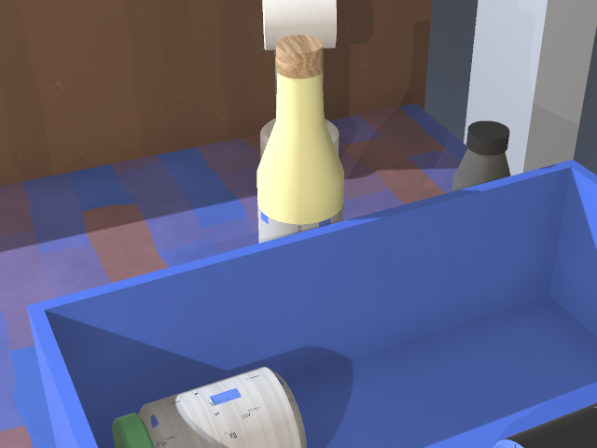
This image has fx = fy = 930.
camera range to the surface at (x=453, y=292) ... 69.0cm
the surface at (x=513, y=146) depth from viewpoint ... 187.2cm
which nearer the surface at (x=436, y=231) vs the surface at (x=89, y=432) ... the surface at (x=89, y=432)
